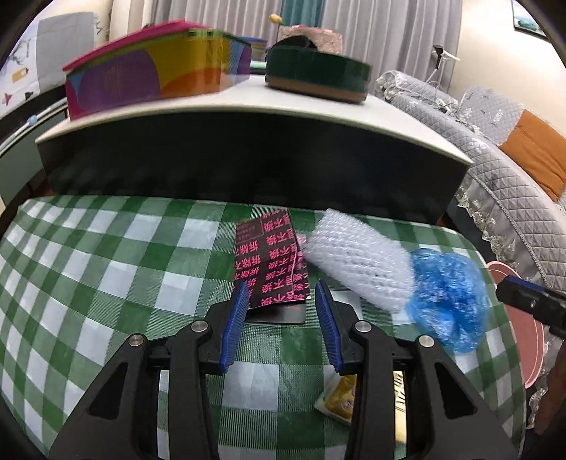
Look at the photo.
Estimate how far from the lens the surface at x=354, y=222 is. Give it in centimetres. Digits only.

16.9

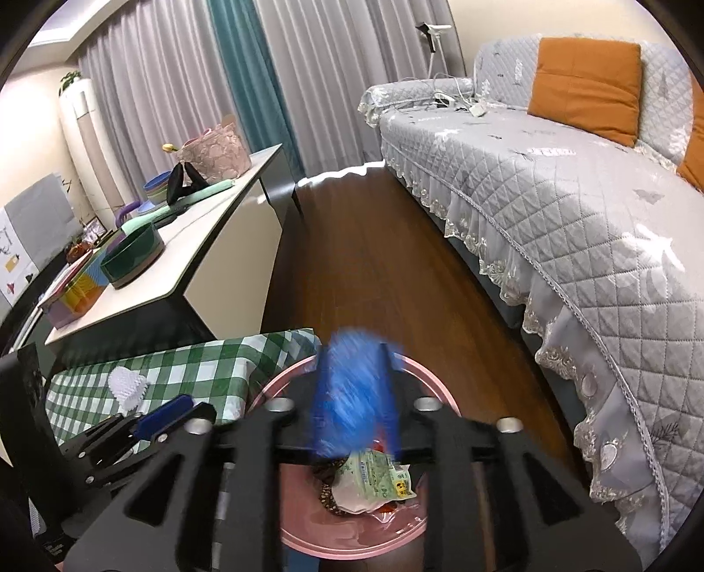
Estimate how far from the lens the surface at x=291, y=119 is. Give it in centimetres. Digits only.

162.4

